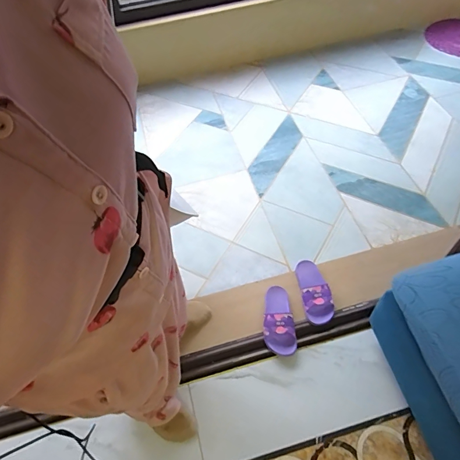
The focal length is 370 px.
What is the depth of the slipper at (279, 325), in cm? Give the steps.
Opposite edges: (273, 286), (283, 356)
Physical size across the line of sight ≈ 22.4 cm
Size in pixels = √((283 − 273)² + (356 − 286)²) = 71 px
Distance from the camera = focal length × physical size ÷ size in pixels = 370 × 22.4 ÷ 71 = 116.7 cm
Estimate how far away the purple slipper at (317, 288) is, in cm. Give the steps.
Opposite edges: (306, 259), (322, 324)
Physical size across the line of sight ≈ 22.2 cm
Size in pixels = √((322 − 306)² + (324 − 259)²) = 67 px
Distance from the camera = focal length × physical size ÷ size in pixels = 370 × 22.2 ÷ 67 = 122.6 cm
